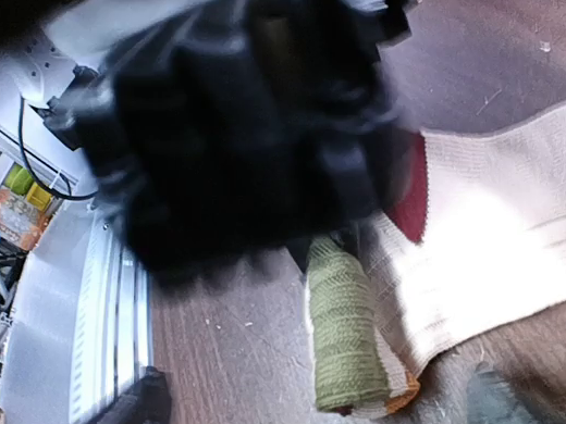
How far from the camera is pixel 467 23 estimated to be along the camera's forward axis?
0.179 metres

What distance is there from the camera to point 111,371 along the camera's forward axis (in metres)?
0.238

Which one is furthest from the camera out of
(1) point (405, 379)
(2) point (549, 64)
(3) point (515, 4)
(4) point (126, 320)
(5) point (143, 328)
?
(4) point (126, 320)

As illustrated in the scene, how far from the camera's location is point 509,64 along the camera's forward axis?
0.477ft

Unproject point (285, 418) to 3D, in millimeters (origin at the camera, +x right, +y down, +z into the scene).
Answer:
(0, 85, 136)

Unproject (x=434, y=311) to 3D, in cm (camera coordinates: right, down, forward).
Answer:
(5.2, 3.5, 11.8)

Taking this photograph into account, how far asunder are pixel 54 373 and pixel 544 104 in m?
0.450

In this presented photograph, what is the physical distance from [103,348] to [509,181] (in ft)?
0.971

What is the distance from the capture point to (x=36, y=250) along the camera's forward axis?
0.707 meters

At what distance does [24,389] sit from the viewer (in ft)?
1.191

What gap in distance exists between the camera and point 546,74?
0.128 metres

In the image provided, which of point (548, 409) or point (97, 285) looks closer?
point (548, 409)

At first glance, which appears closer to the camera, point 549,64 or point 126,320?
point 549,64

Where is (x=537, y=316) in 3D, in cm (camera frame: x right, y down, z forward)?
(7.9, 3.4, 9.3)

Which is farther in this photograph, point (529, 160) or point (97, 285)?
point (97, 285)

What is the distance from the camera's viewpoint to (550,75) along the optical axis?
0.127m

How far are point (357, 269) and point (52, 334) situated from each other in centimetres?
40.1

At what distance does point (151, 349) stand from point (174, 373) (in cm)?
3.5

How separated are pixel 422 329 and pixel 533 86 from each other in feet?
0.383

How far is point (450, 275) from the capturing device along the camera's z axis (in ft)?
0.395

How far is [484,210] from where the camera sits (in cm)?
12.3

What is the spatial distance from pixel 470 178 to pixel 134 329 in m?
0.237

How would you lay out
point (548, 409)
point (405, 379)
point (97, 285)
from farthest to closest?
1. point (97, 285)
2. point (405, 379)
3. point (548, 409)
